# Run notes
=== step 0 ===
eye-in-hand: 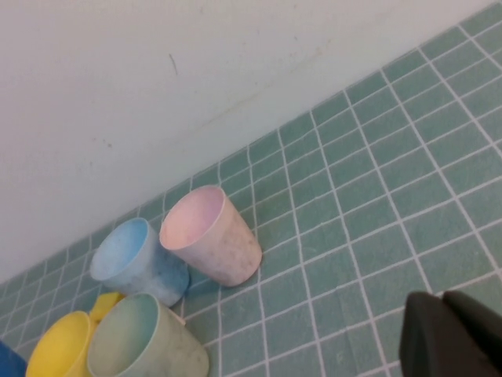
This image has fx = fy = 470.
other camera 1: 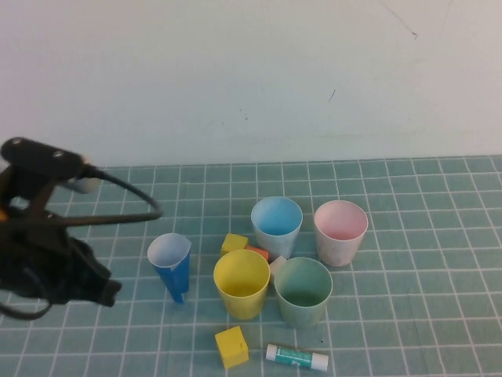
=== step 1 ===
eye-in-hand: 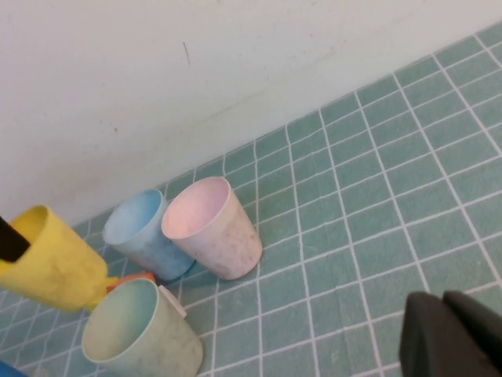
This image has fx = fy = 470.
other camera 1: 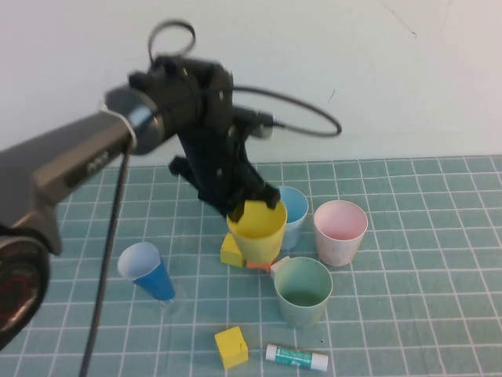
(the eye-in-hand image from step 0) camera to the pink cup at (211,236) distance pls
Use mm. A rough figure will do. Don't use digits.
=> Four hundred ten millimetres.
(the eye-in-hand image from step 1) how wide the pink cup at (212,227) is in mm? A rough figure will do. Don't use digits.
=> Sixty-six millimetres.
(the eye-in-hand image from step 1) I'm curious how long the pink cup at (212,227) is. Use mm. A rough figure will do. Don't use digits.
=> One hundred three millimetres.
